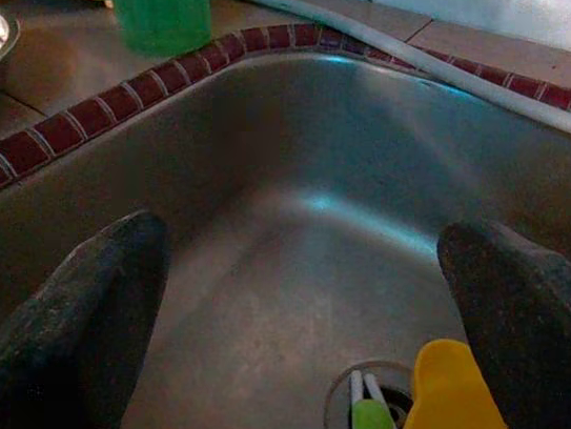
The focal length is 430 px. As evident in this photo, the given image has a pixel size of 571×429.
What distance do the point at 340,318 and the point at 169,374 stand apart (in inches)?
5.00

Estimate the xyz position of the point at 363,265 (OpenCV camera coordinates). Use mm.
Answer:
(63, 41, 341)

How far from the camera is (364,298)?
0.326 meters

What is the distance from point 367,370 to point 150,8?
27.1cm

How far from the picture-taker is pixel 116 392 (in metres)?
0.069

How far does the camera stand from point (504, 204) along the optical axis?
28.8 cm

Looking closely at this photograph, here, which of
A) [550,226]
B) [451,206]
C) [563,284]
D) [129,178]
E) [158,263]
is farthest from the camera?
[451,206]

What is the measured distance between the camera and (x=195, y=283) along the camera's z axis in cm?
32.2

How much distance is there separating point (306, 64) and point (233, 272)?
0.169 metres

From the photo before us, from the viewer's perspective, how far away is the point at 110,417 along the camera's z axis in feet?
0.223

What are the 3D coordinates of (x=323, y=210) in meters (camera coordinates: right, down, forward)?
(0.033, -0.003, 0.361)

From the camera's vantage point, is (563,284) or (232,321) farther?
(232,321)

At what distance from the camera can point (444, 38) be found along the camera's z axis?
0.307 metres

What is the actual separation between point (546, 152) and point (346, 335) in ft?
0.581

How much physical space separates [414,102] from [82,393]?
0.273 m

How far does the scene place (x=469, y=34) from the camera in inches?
12.43

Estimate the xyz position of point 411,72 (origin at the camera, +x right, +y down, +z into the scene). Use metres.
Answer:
(0.086, -0.097, 0.284)

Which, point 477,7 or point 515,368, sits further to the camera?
point 477,7

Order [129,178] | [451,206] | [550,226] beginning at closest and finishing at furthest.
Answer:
1. [129,178]
2. [550,226]
3. [451,206]

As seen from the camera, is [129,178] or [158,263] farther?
[129,178]

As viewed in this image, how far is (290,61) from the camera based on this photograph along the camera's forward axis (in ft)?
1.009

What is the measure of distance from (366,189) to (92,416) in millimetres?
301

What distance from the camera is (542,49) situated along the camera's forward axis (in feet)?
0.988
